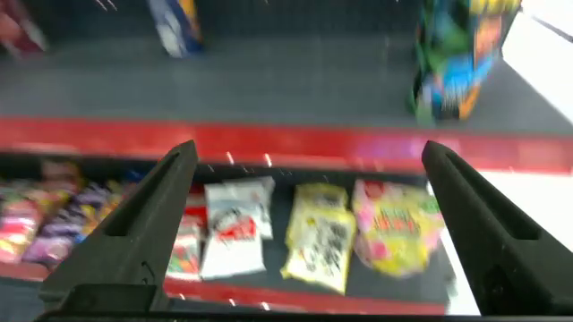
Q1. Find the difference in distance from the camera, the point at (286, 296) versus the point at (99, 132). Measure in mm. No need to be exact.
A1. 265

Q2. Any idea how far the point at (99, 132) is from the point at (286, 296) in mm? No need to be exact.
A2. 465

Q3. Along the viewing direction, how far away is the point at (335, 105) in mm? No need to be exact.
A3. 337

